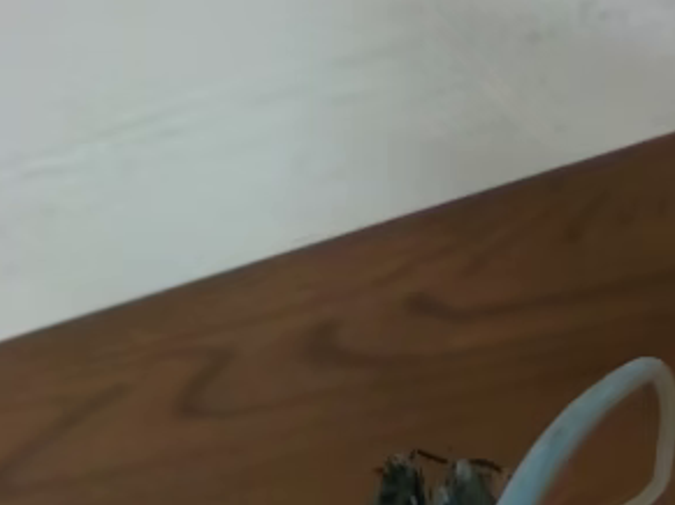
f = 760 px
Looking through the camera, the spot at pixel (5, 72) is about 15.3 inches away.
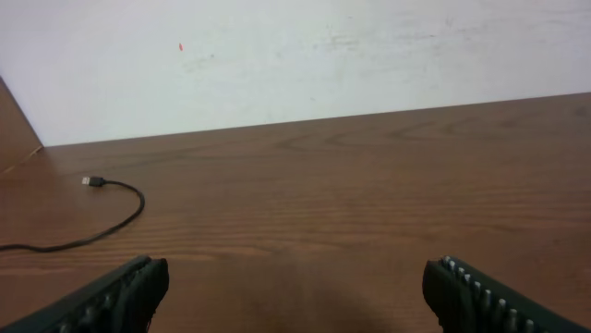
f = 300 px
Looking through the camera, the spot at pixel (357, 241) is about 12.8 inches away.
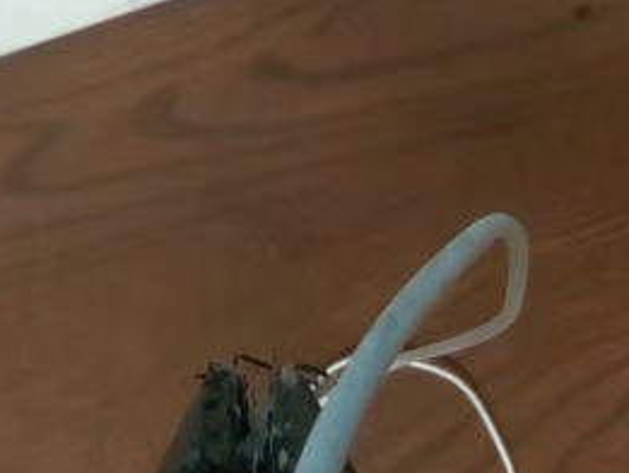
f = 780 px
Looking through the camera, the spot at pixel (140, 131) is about 18.4 inches away.
